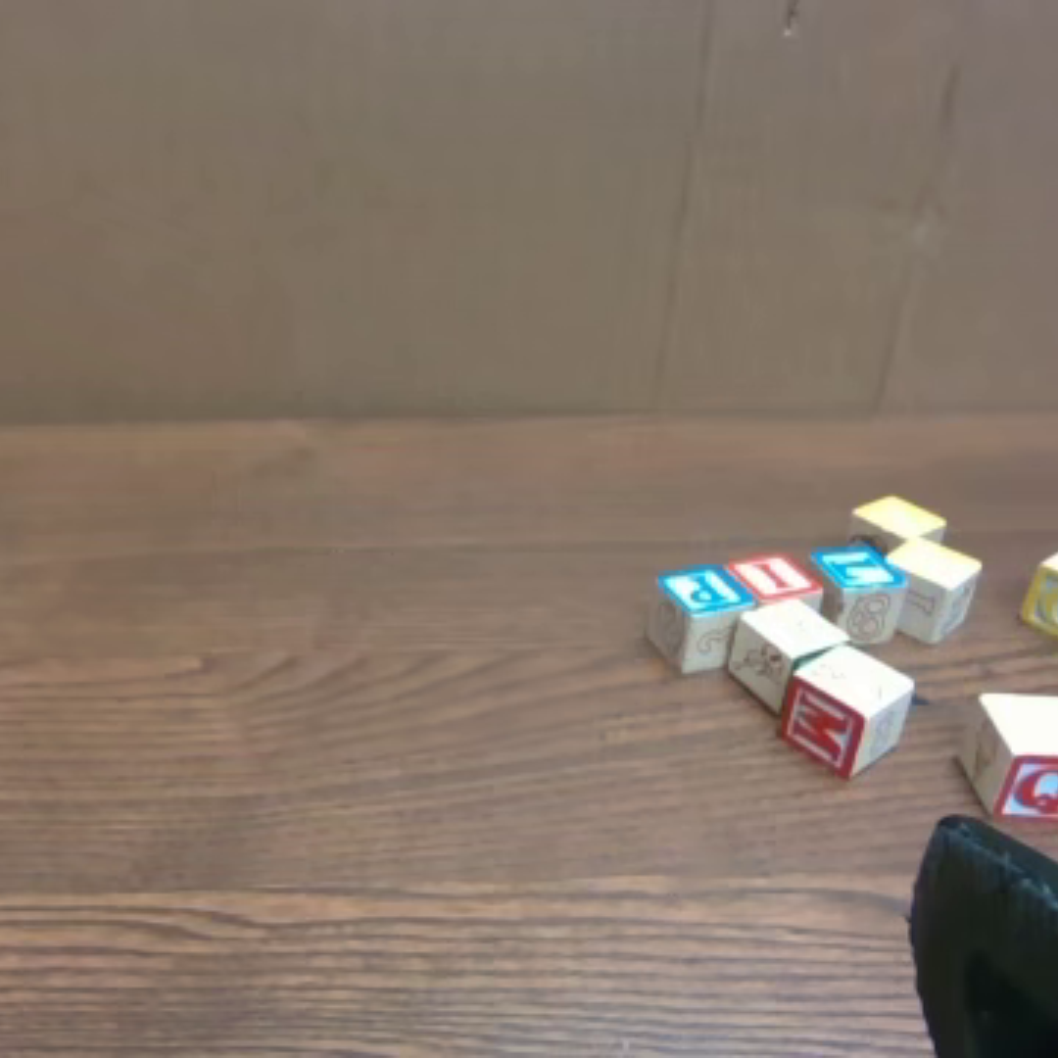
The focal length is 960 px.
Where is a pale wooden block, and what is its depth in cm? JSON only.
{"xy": [847, 695], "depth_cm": 33.1}
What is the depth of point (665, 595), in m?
0.394
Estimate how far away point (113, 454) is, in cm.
58.6
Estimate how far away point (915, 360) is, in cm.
61.5
